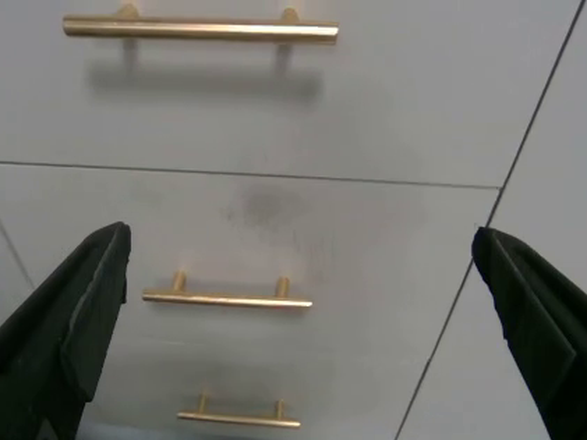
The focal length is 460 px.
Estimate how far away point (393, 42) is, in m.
0.27
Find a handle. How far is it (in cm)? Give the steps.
Position in the image: (123, 25)
Opposite edges: (63, 20), (337, 27)
Apparent span = √((337 − 63)² + (27 − 20)²) = 274 px
Real span ≈ 14.1 cm
Depth = focal length × real span ÷ apparent span = 460 × 14.1 ÷ 274 = 23.7 cm
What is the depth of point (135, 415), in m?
0.66
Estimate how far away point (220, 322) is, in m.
0.47
